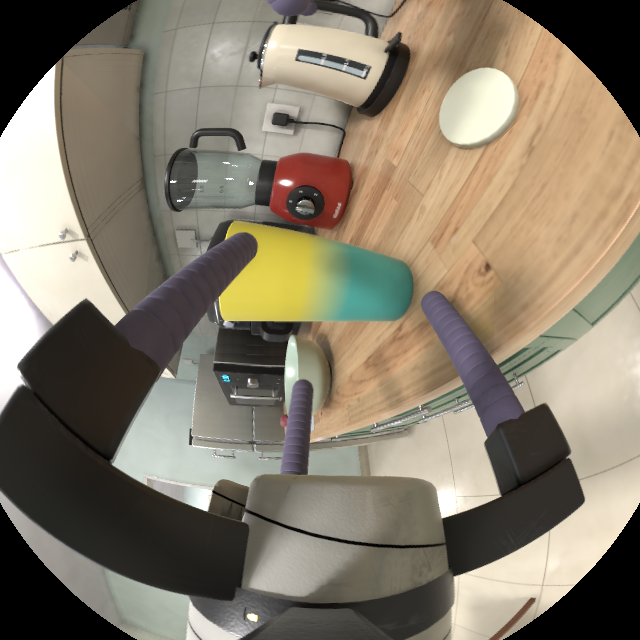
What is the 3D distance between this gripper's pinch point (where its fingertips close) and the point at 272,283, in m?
0.050

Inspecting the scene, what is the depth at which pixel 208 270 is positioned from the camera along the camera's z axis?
0.214ft

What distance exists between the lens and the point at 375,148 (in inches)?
10.99

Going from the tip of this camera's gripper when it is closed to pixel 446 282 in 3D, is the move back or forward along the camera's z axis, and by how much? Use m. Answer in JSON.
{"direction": "forward", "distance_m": 0.019}

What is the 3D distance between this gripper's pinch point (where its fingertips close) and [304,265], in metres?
0.048

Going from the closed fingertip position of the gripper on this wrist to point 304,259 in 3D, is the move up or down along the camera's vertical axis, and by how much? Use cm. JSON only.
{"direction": "up", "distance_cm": 4.4}

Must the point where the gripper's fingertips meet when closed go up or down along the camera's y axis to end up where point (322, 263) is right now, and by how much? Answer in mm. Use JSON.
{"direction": "up", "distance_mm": 42}

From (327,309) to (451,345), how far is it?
11.1 centimetres

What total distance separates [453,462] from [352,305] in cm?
134.9

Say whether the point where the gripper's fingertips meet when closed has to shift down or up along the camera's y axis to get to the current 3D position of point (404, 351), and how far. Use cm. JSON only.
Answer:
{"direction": "down", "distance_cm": 3.4}

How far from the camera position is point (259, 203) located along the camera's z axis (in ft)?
1.311

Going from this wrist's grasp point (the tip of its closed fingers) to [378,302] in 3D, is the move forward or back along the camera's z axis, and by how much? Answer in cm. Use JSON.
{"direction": "forward", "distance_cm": 5.1}

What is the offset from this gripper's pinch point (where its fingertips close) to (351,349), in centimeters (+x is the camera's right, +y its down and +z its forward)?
(4.4, 4.8, 20.0)

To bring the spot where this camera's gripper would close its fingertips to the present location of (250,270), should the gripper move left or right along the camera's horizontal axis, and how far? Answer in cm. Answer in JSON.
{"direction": "left", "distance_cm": 5.5}

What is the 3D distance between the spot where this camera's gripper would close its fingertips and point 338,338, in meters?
0.264

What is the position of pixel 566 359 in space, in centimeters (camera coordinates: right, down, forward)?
(95.3, 15.3, 46.3)

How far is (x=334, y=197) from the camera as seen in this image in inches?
14.47

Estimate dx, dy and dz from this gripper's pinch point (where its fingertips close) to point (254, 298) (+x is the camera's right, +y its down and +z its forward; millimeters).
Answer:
(-54, -14, 20)

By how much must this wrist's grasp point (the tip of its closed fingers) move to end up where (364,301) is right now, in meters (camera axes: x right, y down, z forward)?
(0.033, -0.014, 0.047)

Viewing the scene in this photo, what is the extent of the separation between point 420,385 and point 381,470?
6.502 feet
